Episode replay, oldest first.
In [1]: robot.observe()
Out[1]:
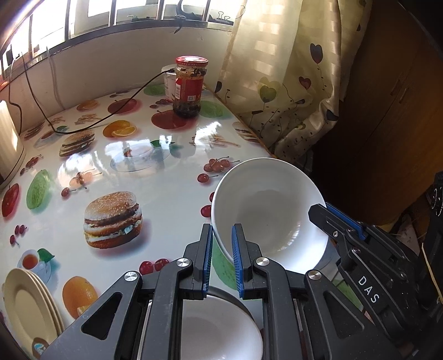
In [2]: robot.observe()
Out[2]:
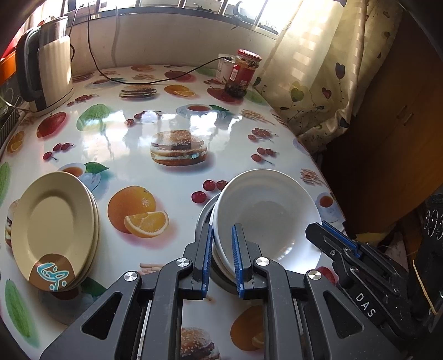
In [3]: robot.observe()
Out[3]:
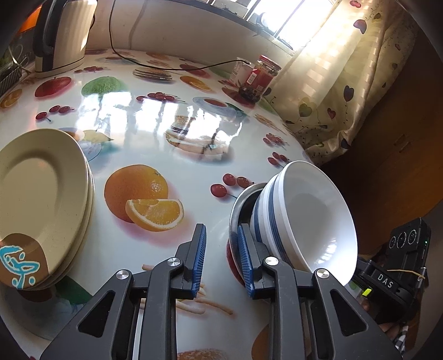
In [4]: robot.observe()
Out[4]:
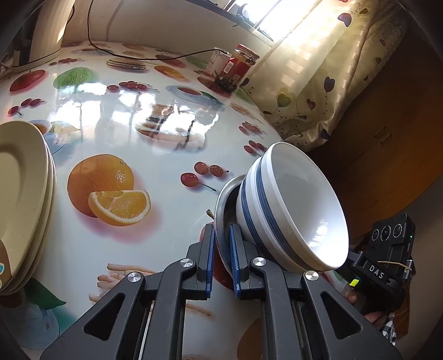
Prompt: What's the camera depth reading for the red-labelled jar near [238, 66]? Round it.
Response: 35 centimeters

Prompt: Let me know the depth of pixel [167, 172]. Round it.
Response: 17 centimeters

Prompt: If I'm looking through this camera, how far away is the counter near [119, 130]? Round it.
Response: 16 centimeters

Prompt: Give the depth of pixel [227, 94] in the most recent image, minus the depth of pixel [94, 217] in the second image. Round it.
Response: 25 centimeters

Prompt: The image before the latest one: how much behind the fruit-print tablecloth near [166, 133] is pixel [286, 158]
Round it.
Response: 11 centimeters

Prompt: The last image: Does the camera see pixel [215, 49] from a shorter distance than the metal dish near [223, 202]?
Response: no

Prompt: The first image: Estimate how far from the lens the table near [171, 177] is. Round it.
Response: 26 centimeters

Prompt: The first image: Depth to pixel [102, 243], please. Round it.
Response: 17 centimeters

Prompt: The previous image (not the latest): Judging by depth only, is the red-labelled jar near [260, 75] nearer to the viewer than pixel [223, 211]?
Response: no

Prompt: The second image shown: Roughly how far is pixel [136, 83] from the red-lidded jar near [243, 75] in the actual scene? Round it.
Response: 28 centimeters

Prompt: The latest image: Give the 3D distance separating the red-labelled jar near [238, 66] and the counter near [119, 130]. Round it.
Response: 34 centimeters

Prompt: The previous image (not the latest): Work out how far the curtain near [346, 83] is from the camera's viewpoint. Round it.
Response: 42 centimeters

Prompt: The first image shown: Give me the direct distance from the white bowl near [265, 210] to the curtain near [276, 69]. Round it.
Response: 39 centimeters

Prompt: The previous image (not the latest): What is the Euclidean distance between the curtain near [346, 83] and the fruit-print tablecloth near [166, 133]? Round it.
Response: 66 centimeters

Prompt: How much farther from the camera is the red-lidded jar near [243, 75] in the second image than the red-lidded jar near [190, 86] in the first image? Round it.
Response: 8 centimeters

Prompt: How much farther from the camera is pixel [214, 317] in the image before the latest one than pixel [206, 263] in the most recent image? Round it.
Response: 3 centimeters

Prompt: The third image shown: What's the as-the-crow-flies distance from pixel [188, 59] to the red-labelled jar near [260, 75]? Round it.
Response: 28 centimeters

